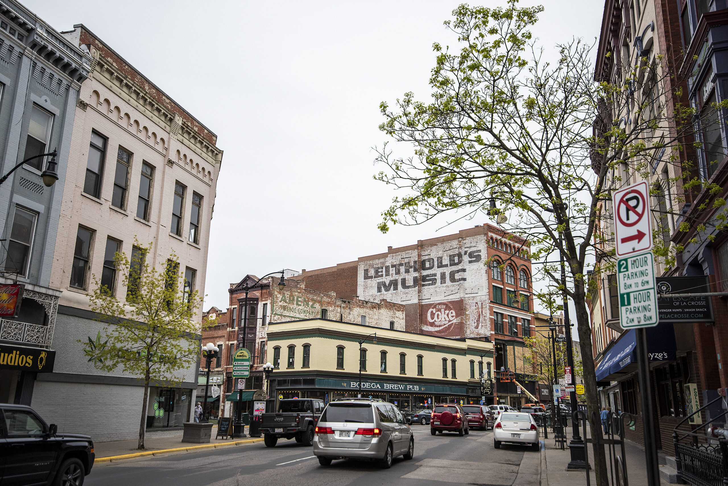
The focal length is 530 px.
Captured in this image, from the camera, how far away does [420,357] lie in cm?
5425

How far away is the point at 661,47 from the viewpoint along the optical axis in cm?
1620

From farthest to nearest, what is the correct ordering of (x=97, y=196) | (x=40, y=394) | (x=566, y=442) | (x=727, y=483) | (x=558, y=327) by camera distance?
(x=558, y=327) → (x=566, y=442) → (x=97, y=196) → (x=40, y=394) → (x=727, y=483)

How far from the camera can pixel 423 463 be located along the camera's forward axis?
1588cm

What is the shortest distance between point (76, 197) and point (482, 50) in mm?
16432

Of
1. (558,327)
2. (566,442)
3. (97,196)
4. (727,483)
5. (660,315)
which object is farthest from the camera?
(558,327)

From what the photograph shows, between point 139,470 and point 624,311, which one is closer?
point 624,311

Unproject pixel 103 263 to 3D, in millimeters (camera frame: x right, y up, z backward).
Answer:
(-10712, -835, -21906)

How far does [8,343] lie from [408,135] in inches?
545

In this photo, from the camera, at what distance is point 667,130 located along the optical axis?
54.2 ft

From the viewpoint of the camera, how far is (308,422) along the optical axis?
22.2 metres

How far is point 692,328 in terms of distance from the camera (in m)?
14.6

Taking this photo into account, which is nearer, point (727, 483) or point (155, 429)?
point (727, 483)

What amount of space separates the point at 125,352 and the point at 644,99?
18.5 m

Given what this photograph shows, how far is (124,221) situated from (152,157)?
3862 mm

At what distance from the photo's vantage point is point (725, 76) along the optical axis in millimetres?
12094

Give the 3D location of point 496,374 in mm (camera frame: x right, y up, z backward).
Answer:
(15470, -15370, -62219)

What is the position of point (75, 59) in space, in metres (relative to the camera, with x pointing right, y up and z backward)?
(-11.04, 7.01, -20.41)

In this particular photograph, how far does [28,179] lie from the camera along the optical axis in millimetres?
18531

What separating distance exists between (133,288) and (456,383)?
142ft

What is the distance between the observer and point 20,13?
1838 cm

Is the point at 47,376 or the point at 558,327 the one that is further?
the point at 558,327

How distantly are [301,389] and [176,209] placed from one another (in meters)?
23.0
